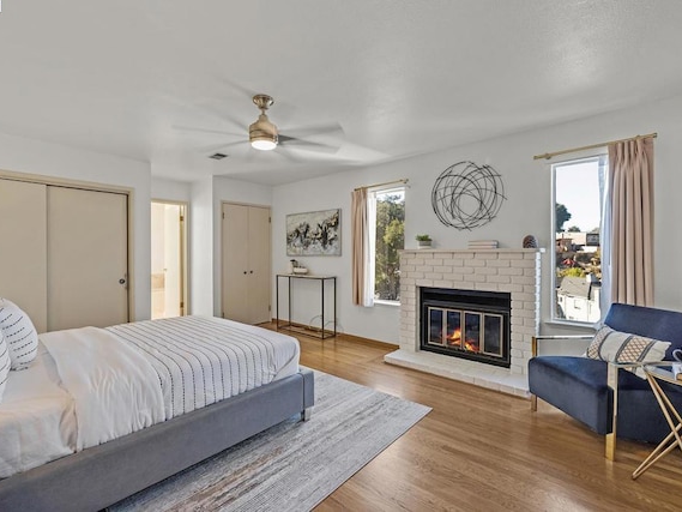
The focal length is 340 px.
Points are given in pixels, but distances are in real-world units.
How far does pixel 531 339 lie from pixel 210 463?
9.65 feet

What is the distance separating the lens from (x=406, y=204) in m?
4.48

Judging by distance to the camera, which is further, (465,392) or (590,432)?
(465,392)

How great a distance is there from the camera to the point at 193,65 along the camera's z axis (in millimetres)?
2152

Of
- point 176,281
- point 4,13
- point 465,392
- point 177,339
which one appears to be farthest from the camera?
point 176,281

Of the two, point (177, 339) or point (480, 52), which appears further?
point (177, 339)

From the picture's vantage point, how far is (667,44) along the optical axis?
2.10m

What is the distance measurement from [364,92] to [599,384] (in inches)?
102

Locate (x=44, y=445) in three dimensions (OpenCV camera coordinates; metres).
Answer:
(-1.33, 0.85, 1.48)

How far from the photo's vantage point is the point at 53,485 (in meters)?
1.47

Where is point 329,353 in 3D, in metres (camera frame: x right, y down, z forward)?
(-0.16, 1.27, 4.45)

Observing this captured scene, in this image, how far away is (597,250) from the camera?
3.23 metres

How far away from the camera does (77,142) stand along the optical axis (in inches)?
141

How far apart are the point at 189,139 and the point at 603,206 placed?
13.3 ft

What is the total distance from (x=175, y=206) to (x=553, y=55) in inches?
225

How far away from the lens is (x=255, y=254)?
235 inches

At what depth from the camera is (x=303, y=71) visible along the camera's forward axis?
7.44 ft

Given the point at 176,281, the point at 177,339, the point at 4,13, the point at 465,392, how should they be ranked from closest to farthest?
the point at 4,13 < the point at 177,339 < the point at 465,392 < the point at 176,281

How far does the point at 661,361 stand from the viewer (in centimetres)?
224

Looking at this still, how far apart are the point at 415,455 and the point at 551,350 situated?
199 cm

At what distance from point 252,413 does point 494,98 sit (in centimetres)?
298

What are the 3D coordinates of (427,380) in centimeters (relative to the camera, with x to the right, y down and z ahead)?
(88, 128, 353)
